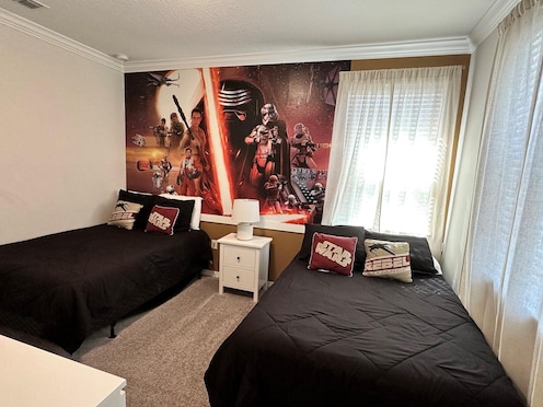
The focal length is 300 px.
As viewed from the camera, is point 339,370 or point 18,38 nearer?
point 339,370

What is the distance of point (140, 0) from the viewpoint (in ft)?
6.81

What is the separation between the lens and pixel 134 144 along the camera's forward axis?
3.68 metres

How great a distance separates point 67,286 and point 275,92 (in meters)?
2.41

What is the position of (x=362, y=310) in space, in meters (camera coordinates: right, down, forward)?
(0.55, 0.64, 1.82)

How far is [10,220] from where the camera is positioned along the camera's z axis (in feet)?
8.49

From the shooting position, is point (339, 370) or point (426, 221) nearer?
point (339, 370)

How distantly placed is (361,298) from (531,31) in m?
1.74

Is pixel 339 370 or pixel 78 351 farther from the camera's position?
pixel 78 351

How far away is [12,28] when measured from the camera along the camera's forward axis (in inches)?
98.3

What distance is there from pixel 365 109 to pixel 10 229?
3.28 m

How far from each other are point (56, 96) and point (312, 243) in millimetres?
2771

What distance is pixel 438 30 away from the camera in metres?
2.38

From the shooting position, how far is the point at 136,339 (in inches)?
89.1

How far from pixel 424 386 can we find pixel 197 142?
2971 mm

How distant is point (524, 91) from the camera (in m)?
1.61

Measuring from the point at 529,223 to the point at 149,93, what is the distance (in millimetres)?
3632

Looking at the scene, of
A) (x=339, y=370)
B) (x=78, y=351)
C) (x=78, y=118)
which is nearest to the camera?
(x=339, y=370)

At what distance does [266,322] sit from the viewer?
5.35 feet

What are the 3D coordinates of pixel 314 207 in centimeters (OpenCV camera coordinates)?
(44, 4, 306)

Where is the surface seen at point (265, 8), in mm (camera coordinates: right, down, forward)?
(-42, -1351, 2122)

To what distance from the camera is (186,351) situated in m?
2.16

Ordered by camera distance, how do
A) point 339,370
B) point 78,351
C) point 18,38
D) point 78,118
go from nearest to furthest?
point 339,370
point 78,351
point 18,38
point 78,118
